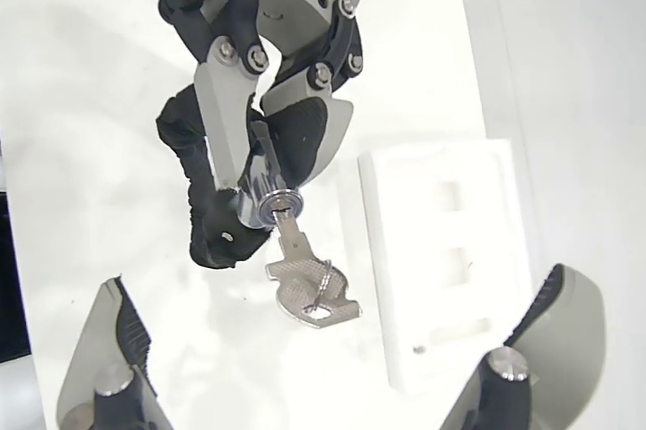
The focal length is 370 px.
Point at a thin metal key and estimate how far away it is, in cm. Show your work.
Location: (313, 288)
Edge pixels: (277, 297), (321, 260)
Size in the image = sqrt((321 - 277)^2 + (297 - 260)^2) = 57 px
Physical size: about 2.1 cm
Depth = focal length * physical size / size in the image = 370 * 2.1 / 57 = 13.6 cm
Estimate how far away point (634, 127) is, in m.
1.453
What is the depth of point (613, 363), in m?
1.375
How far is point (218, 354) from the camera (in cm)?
42.8
